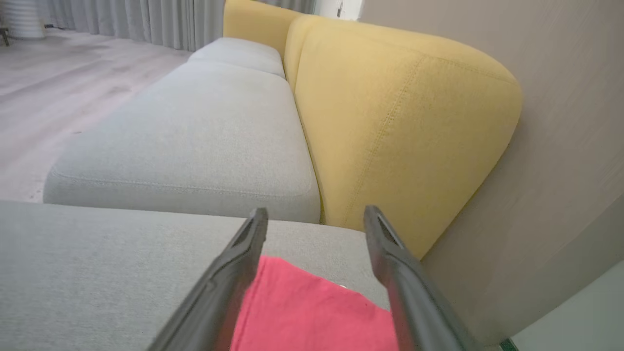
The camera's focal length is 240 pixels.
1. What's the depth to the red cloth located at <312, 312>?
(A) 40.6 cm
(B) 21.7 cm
B
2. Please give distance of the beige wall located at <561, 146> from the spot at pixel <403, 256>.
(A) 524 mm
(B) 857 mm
A
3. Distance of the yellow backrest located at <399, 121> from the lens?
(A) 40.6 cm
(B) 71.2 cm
A
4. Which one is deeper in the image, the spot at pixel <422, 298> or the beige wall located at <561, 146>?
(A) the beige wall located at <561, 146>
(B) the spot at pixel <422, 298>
A
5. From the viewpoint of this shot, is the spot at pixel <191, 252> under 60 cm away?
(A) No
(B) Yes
B
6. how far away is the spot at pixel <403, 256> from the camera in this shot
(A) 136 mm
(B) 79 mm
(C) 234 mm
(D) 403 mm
B
